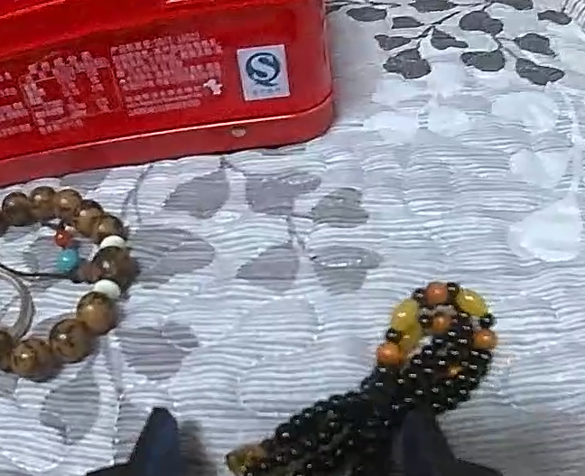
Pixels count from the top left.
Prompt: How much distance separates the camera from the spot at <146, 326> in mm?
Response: 147 mm

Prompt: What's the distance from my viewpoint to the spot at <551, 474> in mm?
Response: 107 mm

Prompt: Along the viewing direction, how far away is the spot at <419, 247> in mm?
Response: 156 mm

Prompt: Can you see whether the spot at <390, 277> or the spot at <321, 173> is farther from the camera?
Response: The spot at <321, 173>

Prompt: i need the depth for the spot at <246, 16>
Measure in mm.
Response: 159 mm

